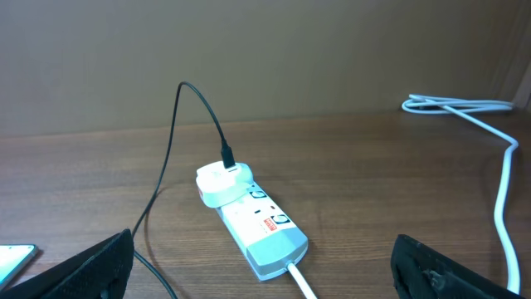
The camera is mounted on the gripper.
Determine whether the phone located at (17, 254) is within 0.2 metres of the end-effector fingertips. No.
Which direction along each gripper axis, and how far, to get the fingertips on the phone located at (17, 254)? Left: 0.290 metres; down: 0.173 metres; forward: 0.161 metres.
